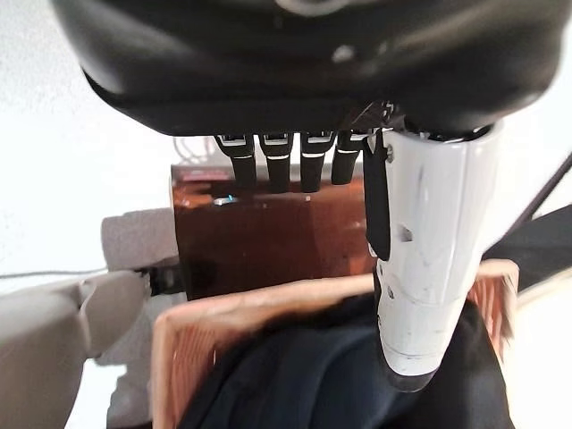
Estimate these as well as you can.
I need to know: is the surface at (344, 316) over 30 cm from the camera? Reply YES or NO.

NO

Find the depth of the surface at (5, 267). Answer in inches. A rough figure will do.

15 in

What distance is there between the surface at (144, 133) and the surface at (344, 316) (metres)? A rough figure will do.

0.39 m

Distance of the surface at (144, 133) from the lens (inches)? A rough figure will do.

17 in

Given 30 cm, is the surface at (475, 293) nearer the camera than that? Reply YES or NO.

YES

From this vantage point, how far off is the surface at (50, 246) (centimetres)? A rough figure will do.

39 cm

